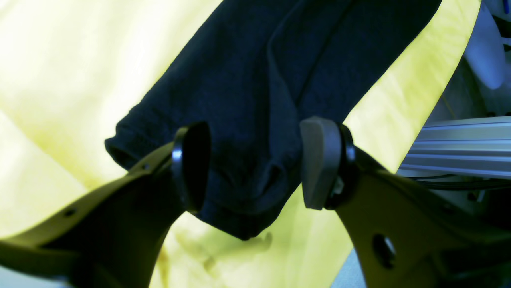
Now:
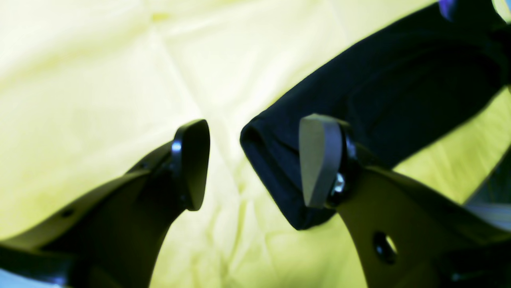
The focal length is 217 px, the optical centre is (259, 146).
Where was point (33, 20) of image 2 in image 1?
out of view
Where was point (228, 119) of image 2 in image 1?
[93, 134]
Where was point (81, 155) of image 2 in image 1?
out of view
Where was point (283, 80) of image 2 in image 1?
[161, 47]
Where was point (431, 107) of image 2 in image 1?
[374, 29]
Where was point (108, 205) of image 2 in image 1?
on the gripper
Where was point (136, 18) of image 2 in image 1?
out of view
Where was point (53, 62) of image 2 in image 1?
out of view
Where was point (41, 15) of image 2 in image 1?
out of view
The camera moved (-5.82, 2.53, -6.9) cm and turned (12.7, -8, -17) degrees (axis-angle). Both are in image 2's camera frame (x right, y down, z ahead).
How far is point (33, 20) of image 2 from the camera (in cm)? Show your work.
Match in image 1: out of view, so can't triangulate
Depth by eye ≈ 19.4 cm
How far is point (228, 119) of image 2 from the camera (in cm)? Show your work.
Match in image 1: (93, 134)
Lens distortion: small
Corrected for the turn = (93, 134) rotated by (-12.7, 8, 17) degrees = (140, 141)
Disparity in x = 140 − 228 = -88 px
Pixels from centre = 140 − 259 = -119 px
Depth = (focal length × move right − pixels from centre × move ahead) / disparity = (217 × (-5.82) − (-119) × (-6.9)) / (-88) = (-1262.94 − 821.1) / (-88) = -2084.04 / (-88) = 23.7 cm
